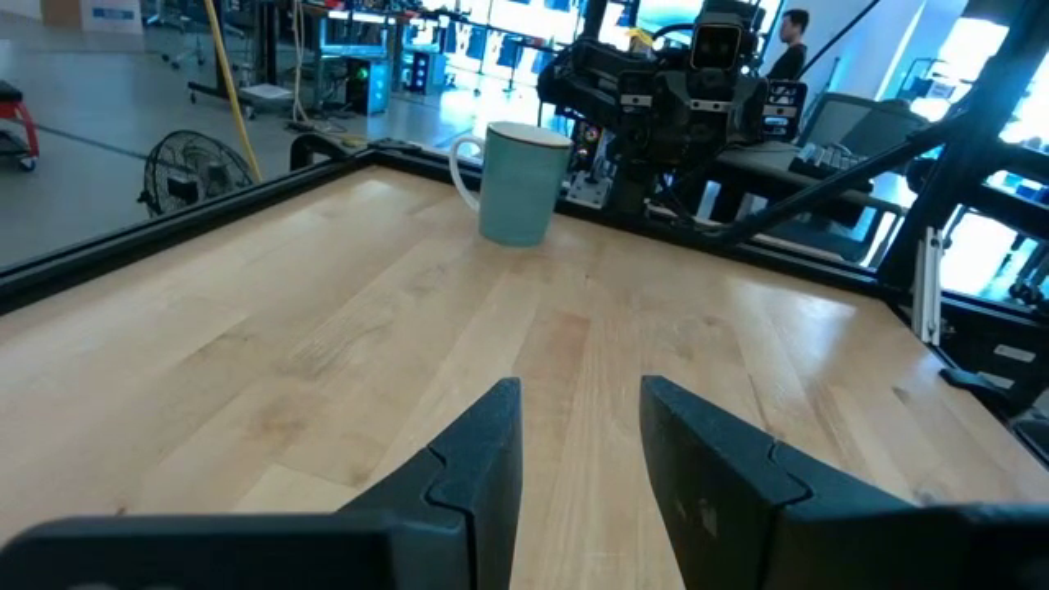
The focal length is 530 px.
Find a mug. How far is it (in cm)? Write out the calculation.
Location: (526, 149)
Edges: (485, 236), (519, 123)
Span in the image = sqrt((519 - 485)^2 + (236 - 123)^2) = 118 px
Physical span: about 12.7 cm
Depth = focal length * physical span / span in the image = 530 * 12.7 / 118 = 57.0 cm
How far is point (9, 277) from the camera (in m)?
0.330
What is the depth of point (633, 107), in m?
0.595
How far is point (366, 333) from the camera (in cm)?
38.5
